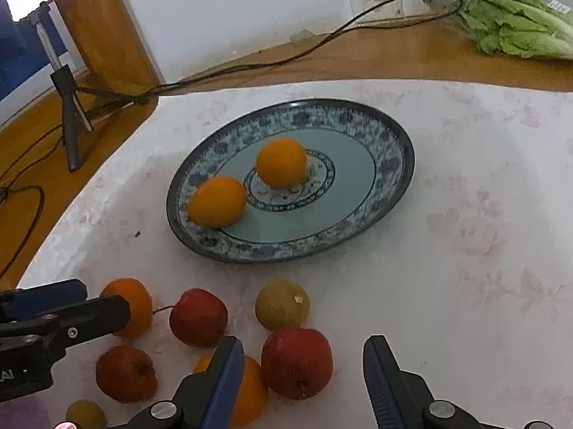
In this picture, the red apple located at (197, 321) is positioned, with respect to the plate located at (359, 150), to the left.
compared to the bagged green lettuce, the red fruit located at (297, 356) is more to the left in this shot.
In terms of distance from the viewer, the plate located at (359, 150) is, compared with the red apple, farther.
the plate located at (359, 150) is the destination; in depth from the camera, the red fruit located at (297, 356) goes farther
